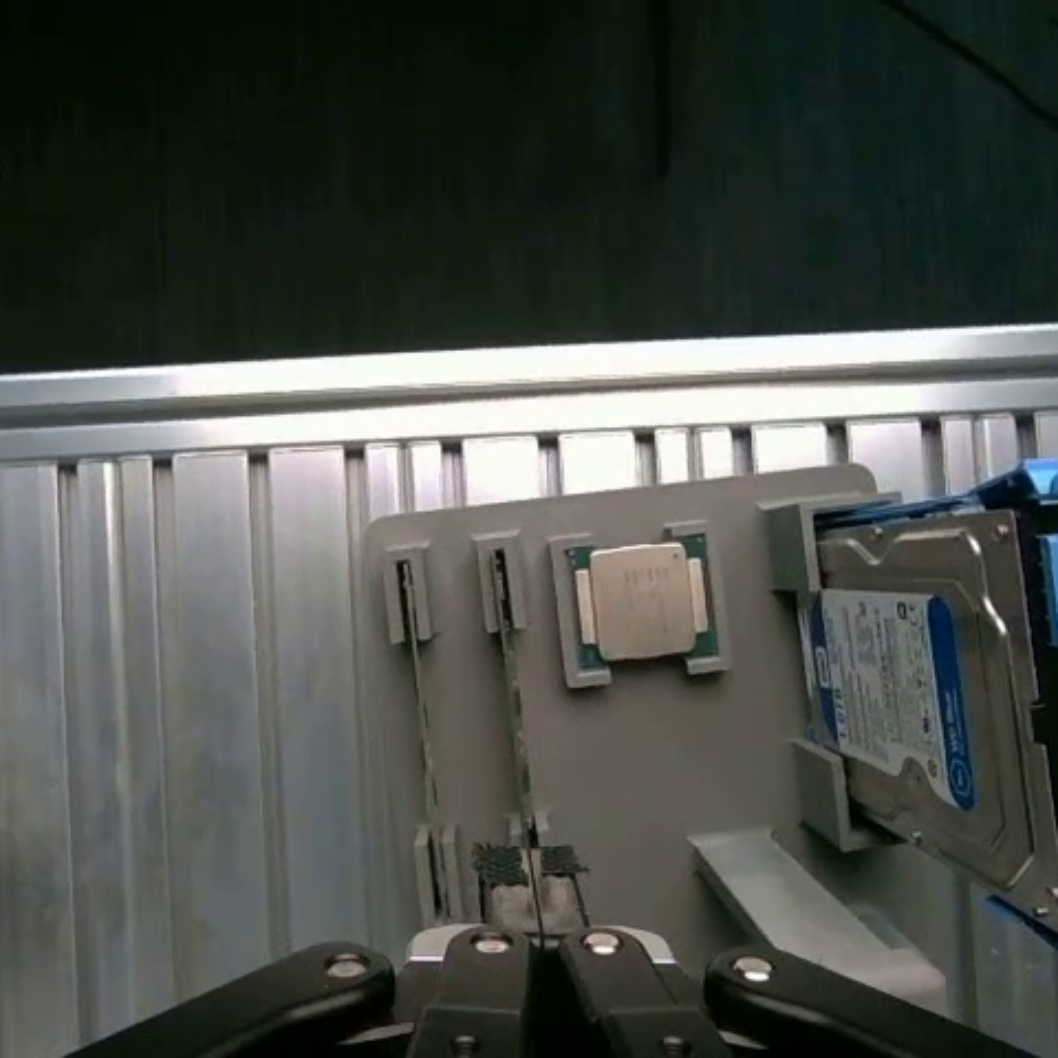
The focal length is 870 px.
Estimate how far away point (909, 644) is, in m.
0.255
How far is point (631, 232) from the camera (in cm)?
122.3
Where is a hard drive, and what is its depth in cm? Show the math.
Position in the image: (979, 737)
Opposite edges: (944, 515), (993, 891)
Size in pixels = √((993 − 944)² + (891 − 515)²) = 379 px
Real size ≈ 9.9 cm
Depth = focal length × real size / size in pixels = 870 × 9.9 / 379 = 22.7 cm
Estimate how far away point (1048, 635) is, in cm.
20.0
